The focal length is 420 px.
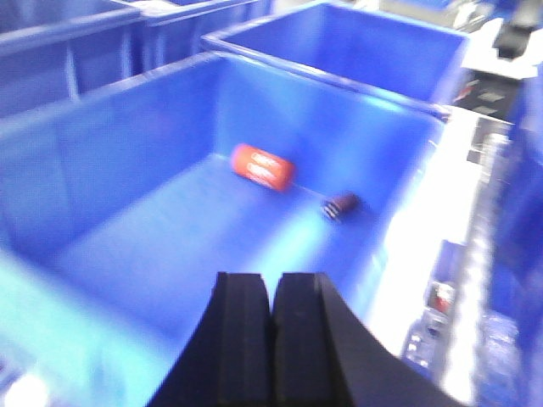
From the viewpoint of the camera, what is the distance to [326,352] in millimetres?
83

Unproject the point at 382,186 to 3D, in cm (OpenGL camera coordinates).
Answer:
(14.6, 0.3, -55.5)

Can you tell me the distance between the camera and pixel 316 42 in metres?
0.896

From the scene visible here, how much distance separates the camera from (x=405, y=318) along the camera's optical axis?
42.3cm

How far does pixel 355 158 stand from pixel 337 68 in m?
0.445

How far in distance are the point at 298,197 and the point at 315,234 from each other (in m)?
0.078

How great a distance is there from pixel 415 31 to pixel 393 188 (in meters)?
0.441

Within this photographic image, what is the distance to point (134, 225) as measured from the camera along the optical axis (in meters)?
0.502

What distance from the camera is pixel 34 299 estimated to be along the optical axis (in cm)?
25.2

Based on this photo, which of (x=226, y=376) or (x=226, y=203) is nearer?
(x=226, y=376)

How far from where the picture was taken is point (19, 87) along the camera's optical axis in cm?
50.5

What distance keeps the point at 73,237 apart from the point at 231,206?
19.6 cm

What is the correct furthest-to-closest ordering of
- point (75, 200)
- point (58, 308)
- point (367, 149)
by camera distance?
point (367, 149) → point (75, 200) → point (58, 308)

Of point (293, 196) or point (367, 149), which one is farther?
point (293, 196)

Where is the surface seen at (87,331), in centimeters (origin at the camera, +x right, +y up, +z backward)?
(-10.6, -8.2, -24.5)

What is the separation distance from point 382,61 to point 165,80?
556 millimetres

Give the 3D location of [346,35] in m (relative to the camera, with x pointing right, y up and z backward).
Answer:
(0.160, 0.328, -0.899)

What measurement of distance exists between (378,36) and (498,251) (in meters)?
0.519

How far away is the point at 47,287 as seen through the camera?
0.810 feet

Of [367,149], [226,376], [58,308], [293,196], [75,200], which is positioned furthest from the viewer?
[293,196]

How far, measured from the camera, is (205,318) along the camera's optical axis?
3.54 inches

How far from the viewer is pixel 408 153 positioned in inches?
20.46
